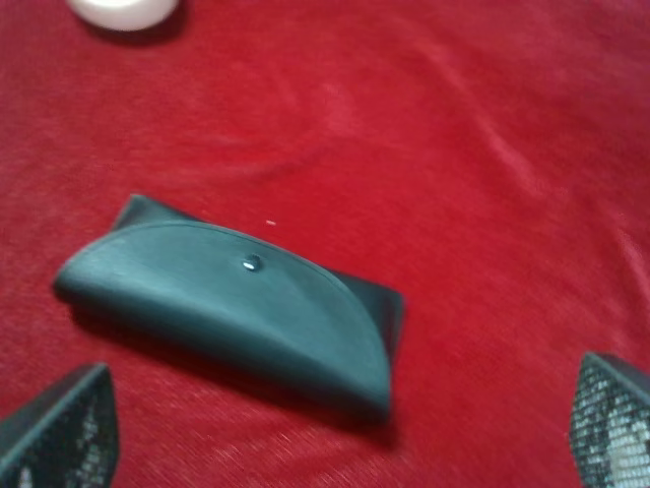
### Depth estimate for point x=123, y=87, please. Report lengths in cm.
36.9 cm.

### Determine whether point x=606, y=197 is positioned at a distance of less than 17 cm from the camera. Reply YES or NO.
NO.

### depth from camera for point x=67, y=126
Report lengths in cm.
35.8 cm.

